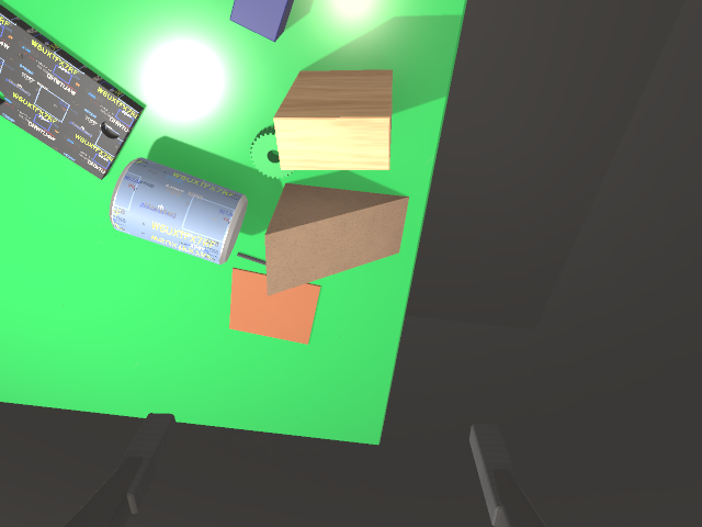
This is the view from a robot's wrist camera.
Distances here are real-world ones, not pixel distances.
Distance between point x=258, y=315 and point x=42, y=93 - 0.320 metres
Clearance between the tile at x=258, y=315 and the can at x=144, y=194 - 0.053 metres
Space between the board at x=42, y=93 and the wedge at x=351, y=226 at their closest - 0.146 metres
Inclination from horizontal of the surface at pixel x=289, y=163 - 1 degree
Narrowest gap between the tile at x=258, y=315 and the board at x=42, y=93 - 0.162 metres
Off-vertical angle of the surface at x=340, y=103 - 0 degrees
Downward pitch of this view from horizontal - 51 degrees
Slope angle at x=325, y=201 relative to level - 90 degrees
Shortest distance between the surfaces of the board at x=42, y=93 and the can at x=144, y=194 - 0.021 metres
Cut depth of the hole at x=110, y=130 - 0.006 metres
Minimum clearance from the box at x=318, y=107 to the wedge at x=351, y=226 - 0.072 metres
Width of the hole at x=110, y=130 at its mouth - 0.018 metres
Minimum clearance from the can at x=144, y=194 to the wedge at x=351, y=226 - 0.033 metres
